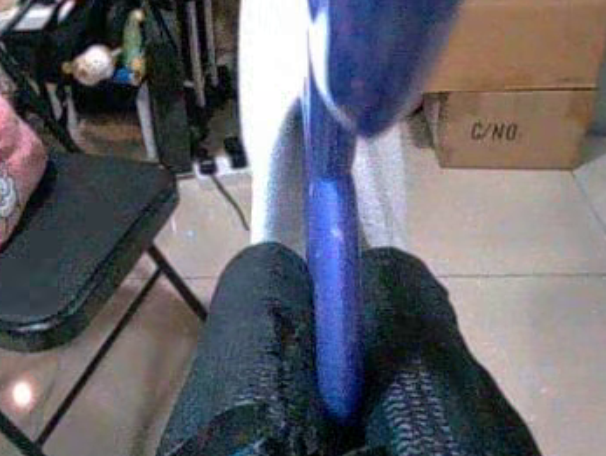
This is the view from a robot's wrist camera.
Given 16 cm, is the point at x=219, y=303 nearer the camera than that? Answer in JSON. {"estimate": true}
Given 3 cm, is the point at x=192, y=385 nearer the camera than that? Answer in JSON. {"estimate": false}
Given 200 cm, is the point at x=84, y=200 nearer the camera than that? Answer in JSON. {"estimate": true}
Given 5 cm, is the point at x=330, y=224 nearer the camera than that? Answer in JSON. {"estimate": false}
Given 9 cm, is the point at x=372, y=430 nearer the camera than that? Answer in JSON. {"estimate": true}
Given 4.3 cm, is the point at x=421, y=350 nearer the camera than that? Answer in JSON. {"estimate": false}
